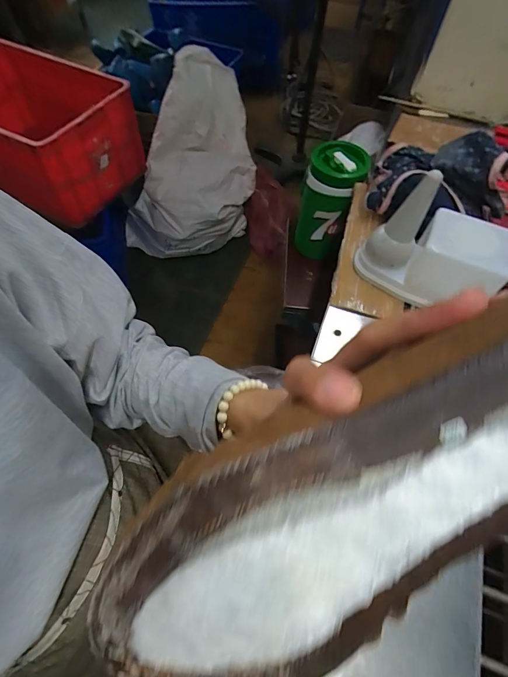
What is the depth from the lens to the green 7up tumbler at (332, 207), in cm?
80.3
